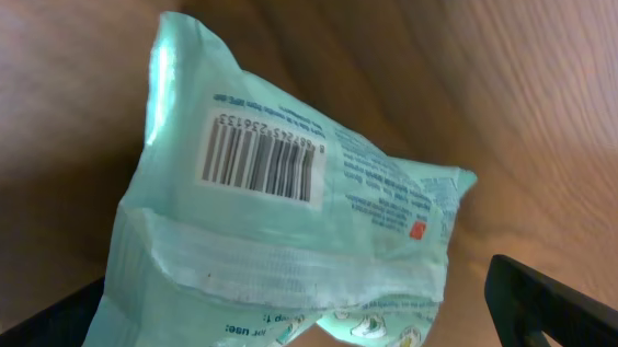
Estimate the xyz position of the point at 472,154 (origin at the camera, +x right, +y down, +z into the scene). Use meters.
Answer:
(0.079, -0.009, 0.173)

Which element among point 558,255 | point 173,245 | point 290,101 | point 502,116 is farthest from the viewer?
point 558,255

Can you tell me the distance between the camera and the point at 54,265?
0.09 metres

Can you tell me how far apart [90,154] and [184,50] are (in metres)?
0.04

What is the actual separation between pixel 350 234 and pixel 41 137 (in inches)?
2.96

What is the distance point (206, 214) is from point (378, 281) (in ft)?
0.18

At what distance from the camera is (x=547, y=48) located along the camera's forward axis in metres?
0.18

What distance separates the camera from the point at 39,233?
0.08 m

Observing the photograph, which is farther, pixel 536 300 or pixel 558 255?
pixel 558 255

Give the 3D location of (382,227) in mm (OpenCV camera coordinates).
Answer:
(21, 15, 102)

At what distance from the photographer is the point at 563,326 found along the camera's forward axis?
0.231 ft

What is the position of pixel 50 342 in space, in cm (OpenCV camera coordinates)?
(-4.9, 3.2, 6.6)

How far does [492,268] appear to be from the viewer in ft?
0.31

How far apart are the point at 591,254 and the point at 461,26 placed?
12.51 inches

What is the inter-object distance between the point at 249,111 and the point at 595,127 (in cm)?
27.6

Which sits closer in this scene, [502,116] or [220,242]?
[220,242]

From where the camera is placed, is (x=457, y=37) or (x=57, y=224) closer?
(x=57, y=224)

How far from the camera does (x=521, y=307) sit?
83 mm

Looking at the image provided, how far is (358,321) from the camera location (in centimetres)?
10.5

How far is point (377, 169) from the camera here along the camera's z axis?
10.2 cm

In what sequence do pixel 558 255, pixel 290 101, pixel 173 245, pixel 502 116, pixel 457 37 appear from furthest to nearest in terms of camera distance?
pixel 558 255 > pixel 502 116 > pixel 457 37 > pixel 290 101 > pixel 173 245

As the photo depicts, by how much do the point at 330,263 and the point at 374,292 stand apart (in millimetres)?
19

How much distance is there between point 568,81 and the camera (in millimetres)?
205
